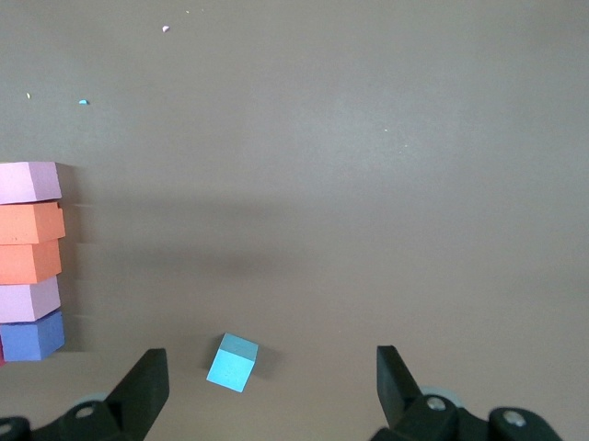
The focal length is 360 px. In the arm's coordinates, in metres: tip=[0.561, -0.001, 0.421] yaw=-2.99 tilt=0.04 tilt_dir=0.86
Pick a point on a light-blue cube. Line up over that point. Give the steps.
Light-blue cube: at (234, 362)
Where the gripper would land: (295, 220)
Error right in the image ≈ -0.099 m
Error up in the image ≈ -0.218 m
Image right, in the arm's axes = (cos(yaw), sin(yaw)) = (cos(-2.99), sin(-2.99)) = (-0.989, -0.151)
Image up, in the arm's axes = (-sin(yaw), cos(yaw)) = (0.151, -0.989)
Move = error right × image right + error up × image up = -0.099 × (-0.989, -0.151) + (-0.218) × (0.151, -0.989) = (0.065, 0.231) m
Goal = tip + move = (0.561, -0.001) + (0.065, 0.231) = (0.626, 0.230) m
Distance to move = √(0.065² + 0.231²) = 0.240 m
Lined up already (within 0.02 m)? 0.240 ≥ 0.02, so no
